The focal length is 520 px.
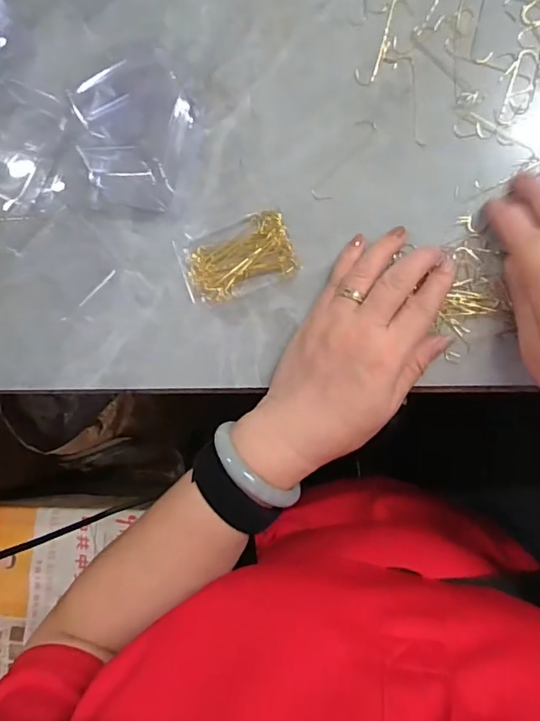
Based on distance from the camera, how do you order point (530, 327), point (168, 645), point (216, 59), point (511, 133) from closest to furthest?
point (168, 645) → point (530, 327) → point (511, 133) → point (216, 59)

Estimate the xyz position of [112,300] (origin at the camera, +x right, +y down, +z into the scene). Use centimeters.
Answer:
(-11.5, -4.4, 37.6)

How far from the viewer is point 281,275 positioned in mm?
351

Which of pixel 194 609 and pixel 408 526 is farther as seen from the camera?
pixel 408 526

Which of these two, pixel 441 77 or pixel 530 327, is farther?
pixel 441 77

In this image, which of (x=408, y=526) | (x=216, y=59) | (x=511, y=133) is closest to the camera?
(x=511, y=133)

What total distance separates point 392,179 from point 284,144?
79 millimetres

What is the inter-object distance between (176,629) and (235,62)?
1.187 feet

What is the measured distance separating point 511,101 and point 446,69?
4.8 centimetres

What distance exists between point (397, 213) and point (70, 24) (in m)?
0.282

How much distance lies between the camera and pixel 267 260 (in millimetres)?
351

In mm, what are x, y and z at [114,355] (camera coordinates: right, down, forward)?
(-112, -3, 371)

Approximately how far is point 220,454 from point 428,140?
0.816ft

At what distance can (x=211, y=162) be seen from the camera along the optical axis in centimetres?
36.6

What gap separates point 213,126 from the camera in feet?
1.202

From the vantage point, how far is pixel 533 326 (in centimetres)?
29.1

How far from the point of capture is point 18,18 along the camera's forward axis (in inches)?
14.93

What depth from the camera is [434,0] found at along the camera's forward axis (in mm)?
348

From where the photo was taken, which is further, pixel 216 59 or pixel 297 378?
pixel 216 59

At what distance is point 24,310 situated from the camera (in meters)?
0.387

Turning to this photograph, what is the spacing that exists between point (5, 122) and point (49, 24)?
0.259 feet

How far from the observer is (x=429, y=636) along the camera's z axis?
0.795 feet

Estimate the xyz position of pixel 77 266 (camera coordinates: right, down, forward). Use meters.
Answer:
(-0.142, -0.069, 0.381)
